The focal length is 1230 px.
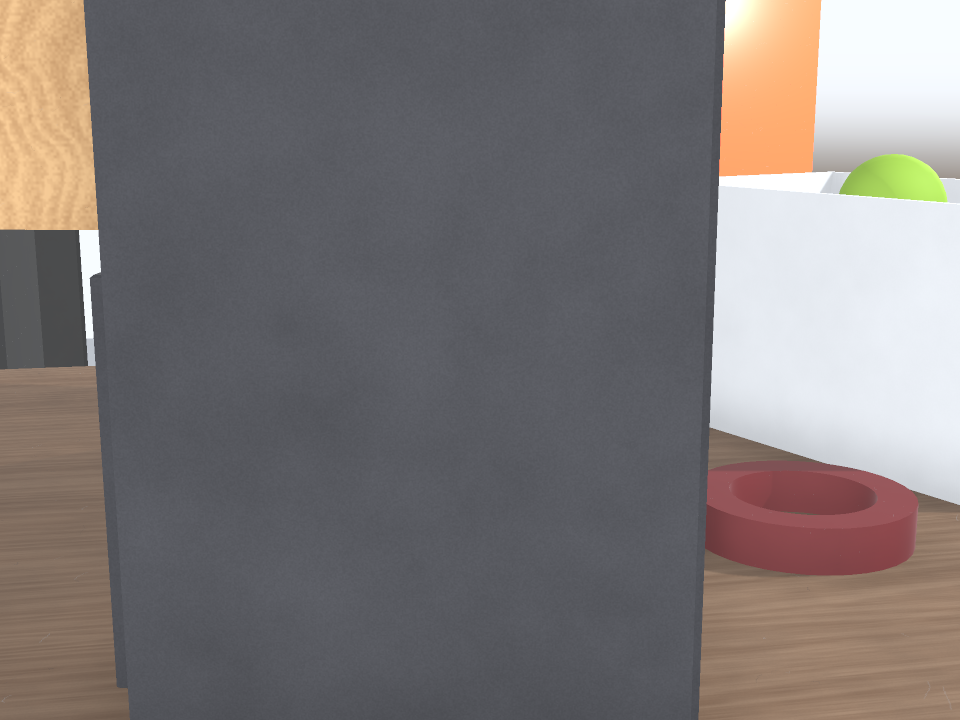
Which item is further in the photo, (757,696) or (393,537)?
(757,696)

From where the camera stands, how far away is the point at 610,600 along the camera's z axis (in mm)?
415

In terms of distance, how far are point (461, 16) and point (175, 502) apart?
186 millimetres

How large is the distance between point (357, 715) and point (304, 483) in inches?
3.36

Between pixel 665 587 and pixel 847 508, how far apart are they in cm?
29.8

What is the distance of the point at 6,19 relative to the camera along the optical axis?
40.8 cm

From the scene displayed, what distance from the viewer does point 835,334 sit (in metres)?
0.77

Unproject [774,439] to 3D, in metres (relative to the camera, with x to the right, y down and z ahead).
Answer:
(0.196, 0.053, 0.822)

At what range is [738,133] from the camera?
2525mm

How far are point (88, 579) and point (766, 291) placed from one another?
0.46 meters

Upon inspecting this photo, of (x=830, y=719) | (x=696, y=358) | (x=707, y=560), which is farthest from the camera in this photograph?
(x=707, y=560)

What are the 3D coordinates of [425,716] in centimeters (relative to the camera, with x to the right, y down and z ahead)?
(-1.9, 12.4, 42.7)

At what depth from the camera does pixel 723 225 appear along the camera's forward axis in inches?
33.06

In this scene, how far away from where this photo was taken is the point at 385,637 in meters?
0.42

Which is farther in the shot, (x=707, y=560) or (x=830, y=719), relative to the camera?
(x=707, y=560)

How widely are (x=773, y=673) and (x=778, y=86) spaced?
2.19 metres

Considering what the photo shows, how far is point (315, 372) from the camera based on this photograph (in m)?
0.40

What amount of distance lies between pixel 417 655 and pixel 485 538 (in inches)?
1.92

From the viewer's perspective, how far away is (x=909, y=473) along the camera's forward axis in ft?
2.40

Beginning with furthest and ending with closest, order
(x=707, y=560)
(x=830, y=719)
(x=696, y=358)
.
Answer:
(x=707, y=560) → (x=830, y=719) → (x=696, y=358)

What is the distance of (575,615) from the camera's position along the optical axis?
0.42 m

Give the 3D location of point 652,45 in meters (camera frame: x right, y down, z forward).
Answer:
(0.053, -0.096, 0.377)
